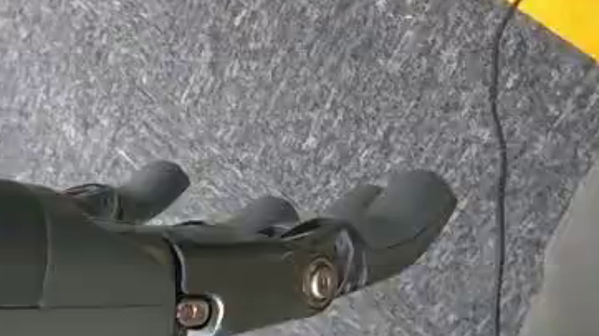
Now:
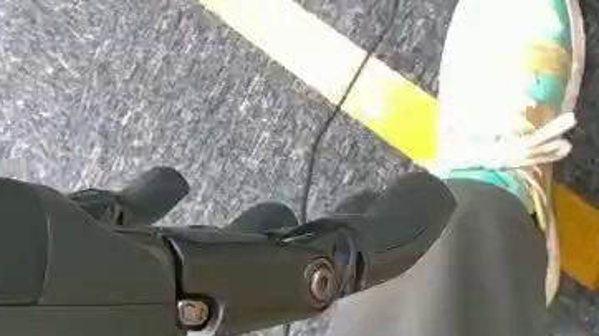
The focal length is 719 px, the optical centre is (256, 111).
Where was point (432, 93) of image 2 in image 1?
out of view
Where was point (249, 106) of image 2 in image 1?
[389, 1]
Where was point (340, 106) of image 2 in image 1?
[510, 0]
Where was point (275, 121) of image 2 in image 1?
[422, 18]
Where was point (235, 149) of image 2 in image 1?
[372, 51]
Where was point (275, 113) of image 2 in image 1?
[422, 8]
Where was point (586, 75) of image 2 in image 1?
out of view
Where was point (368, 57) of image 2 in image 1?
out of view
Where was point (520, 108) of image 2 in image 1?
out of view
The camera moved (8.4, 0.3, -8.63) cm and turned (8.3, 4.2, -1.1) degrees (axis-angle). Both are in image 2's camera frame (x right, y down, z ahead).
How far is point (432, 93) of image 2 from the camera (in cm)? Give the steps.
Same point in image 1: out of view, so can't triangulate
Estimated depth ≈ 66.8 cm
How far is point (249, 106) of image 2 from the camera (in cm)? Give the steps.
Same point in image 1: (389, 1)
Lens distortion: small
With the camera's turn undone = (389, 1) rotated by (-8.3, -4.2, 1.1) degrees = (335, 109)
Shift in x = 335 − 249 = 86 px
Pixels from centre = 335 − 256 = 79 px
Depth = (focal length × move right − pixels from centre × move ahead) ÷ shift = (719 × 8.4 − 79 × (-8.63)) ÷ 86 = (6039.6 − (-681.77)) ÷ 86 = 6721.37 ÷ 86 = 78.2 cm
